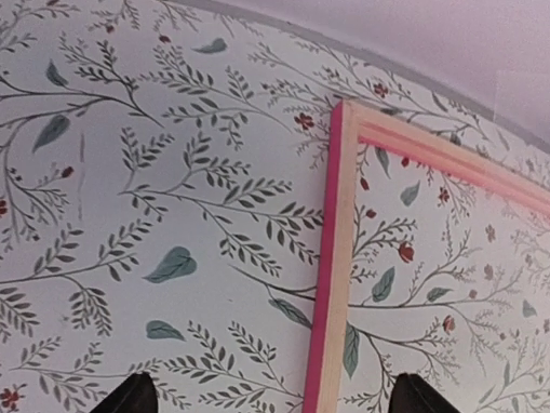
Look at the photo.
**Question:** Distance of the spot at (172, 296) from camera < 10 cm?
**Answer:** no

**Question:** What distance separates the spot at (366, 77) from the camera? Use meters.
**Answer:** 0.312

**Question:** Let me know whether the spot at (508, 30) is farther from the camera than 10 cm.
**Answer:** yes

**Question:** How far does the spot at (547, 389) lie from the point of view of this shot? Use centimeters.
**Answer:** 29.9

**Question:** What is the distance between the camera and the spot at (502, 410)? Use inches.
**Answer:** 10.6

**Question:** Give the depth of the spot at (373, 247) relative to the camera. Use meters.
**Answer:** 0.264

